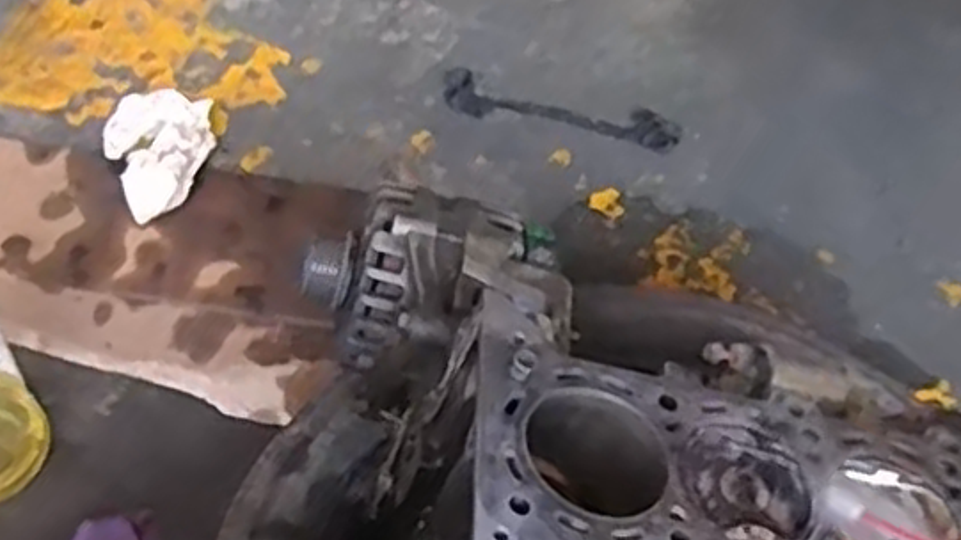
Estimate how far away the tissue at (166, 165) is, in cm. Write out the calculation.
Opposite edges: (156, 88), (155, 219)
Physical size ≈ 12.7 cm
Size in pixels = √((156 - 155)² + (219 - 88)²) = 131 px
Focal length ≈ 1090 px
Distance = focal length · physical size / size in pixels = 1090 · 12.7 / 131 = 105.7 cm
